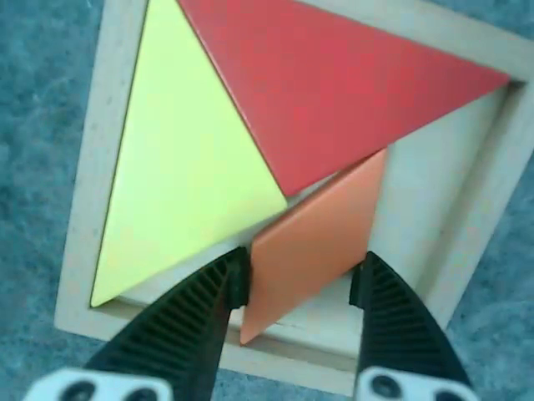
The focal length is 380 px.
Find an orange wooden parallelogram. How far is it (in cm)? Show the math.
Pixel: (313, 242)
Opposite edges: (288, 211), (336, 277)
Apparent size = sqrt((336 - 288)**2 + (277 - 211)**2) = 82 px
Actual size ~ 2.6 cm
Depth = focal length * actual size / apparent size = 380 * 2.6 / 82 = 12.0 cm
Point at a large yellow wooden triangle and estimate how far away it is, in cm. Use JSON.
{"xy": [184, 167], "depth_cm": 11.2}
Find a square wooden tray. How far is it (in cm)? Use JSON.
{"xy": [79, 226], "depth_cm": 11.5}
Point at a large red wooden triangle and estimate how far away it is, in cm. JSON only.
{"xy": [334, 93], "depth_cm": 10.6}
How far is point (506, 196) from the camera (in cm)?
11.5
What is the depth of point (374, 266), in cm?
11.3
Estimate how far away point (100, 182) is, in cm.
11.1
